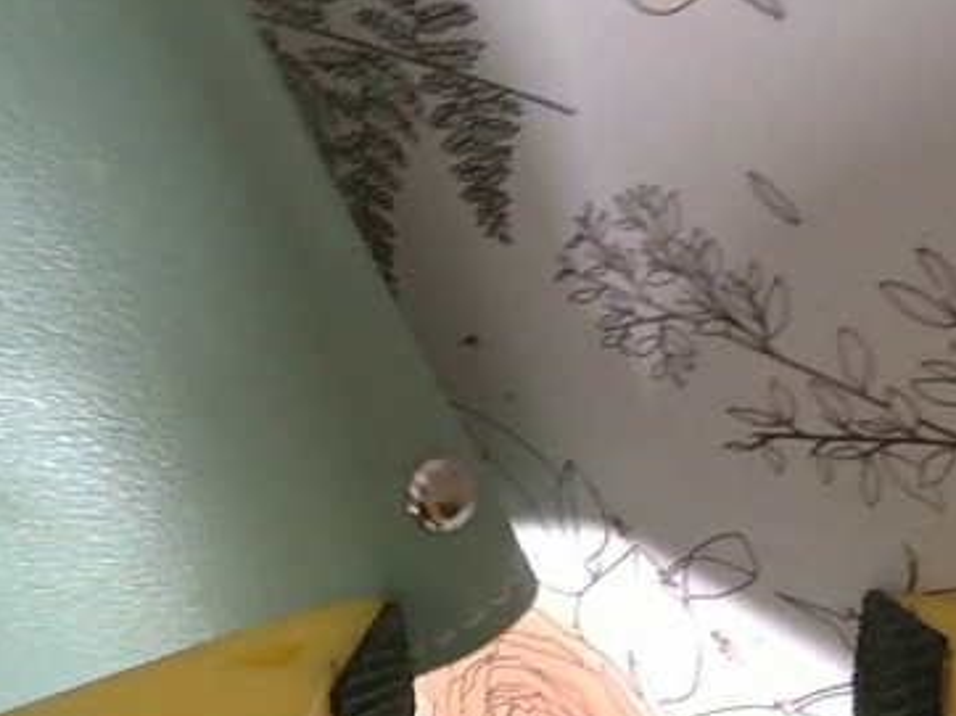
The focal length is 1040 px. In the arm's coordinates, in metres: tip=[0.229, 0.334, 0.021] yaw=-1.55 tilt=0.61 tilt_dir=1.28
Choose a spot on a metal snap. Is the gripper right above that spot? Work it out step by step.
Metal snap: pixel (439, 492)
Spot straight below the gripper: (702, 586)
Error right in the image ≈ -0.018 m
Error up in the image ≈ 0.012 m
Image right, in the arm's axes = (cos(yaw), sin(yaw)) = (cos(-1.55), sin(-1.55)) = (0.021, -1.000)
Image up, in the arm's axes = (-sin(yaw), cos(yaw)) = (1.000, 0.021)
Move = error right × image right + error up × image up = -0.018 × (0.021, -1.000) + 0.012 × (1.000, 0.021) = (0.012, 0.018) m
Goal = tip + move = (0.229, 0.334) + (0.012, 0.018) = (0.241, 0.352) m
Length of the move = √(0.012² + 0.018²) = 0.022 m
Lined up (within 0.02 m)? 0.022 ≥ 0.02, so no
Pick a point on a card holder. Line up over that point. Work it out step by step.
Card holder: pixel (46, 276)
Spot straight below the gripper: (702, 586)
Error right in the image ≈ -0.039 m
Error up in the image ≈ 0.036 m
Image right, in the arm's axes = (cos(yaw), sin(yaw)) = (cos(-1.55), sin(-1.55)) = (0.021, -1.000)
Image up, in the arm's axes = (-sin(yaw), cos(yaw)) = (1.000, 0.021)
Move = error right × image right + error up × image up = -0.039 × (0.021, -1.000) + 0.036 × (1.000, 0.021) = (0.035, 0.040) m
Goal = tip + move = (0.229, 0.334) + (0.035, 0.040) = (0.264, 0.374) m
Length of the move = √(0.035² + 0.040²) = 0.053 m
Already lined up (within 0.02 m)? 0.053 ≥ 0.02, so no
